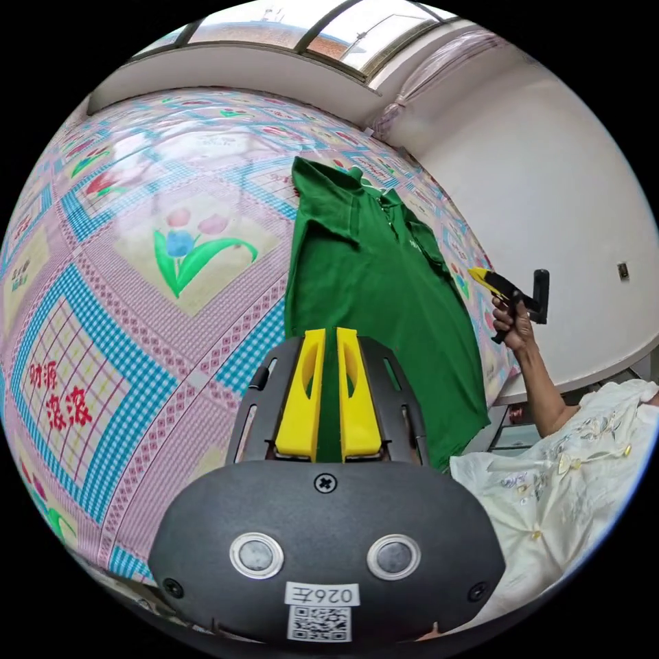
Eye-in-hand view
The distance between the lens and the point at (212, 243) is 0.229 m.
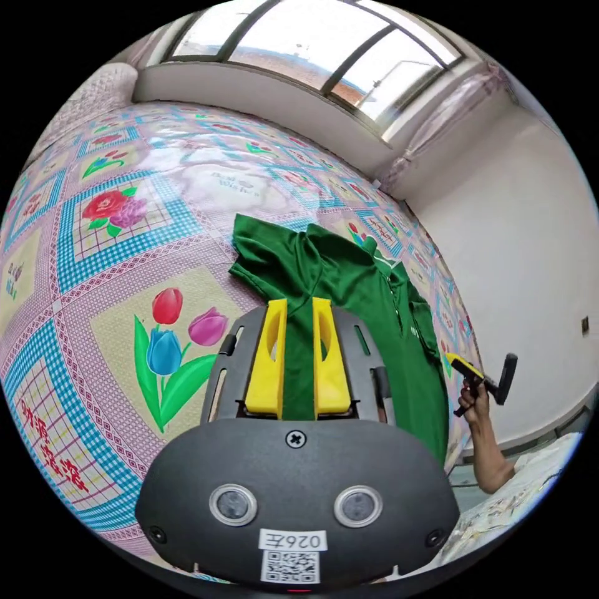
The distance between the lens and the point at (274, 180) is 0.462 m.
